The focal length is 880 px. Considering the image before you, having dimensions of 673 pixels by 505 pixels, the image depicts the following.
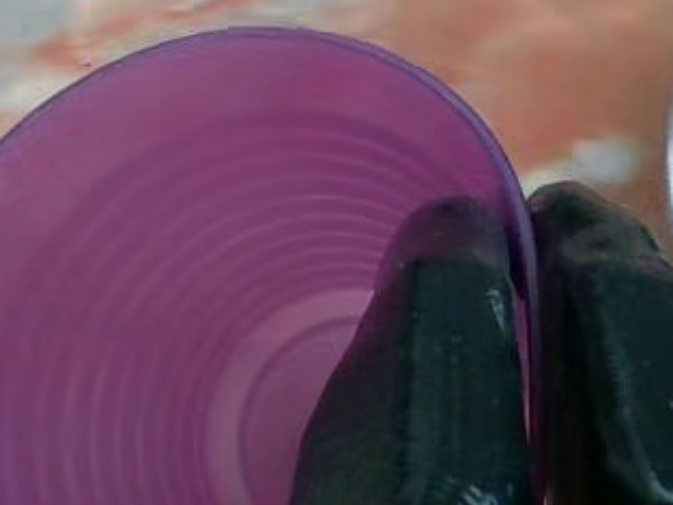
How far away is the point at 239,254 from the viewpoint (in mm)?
148

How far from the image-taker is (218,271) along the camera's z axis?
14.8 cm

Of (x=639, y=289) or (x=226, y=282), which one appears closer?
(x=639, y=289)

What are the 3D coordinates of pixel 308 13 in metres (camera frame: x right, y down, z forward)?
(-0.009, -0.073, 0.265)

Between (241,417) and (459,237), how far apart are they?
88mm

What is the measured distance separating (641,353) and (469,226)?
2.3 cm

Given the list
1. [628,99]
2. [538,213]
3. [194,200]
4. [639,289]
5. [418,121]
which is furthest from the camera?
[628,99]

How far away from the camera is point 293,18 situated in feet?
0.867

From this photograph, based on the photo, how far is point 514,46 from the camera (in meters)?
0.244

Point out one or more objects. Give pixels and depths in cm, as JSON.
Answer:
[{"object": "purple plastic cup", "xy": [158, 344], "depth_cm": 14.7}]

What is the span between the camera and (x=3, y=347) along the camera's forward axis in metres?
0.129

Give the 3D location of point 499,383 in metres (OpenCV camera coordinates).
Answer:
(0.012, 0.009, 0.063)

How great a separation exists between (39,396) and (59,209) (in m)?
0.027

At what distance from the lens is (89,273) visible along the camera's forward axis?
0.137 meters

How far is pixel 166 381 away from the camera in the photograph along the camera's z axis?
14.9 centimetres

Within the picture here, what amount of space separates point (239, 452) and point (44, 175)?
5.9cm

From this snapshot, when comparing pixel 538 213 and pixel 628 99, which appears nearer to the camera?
pixel 538 213

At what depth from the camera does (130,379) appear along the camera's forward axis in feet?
0.472
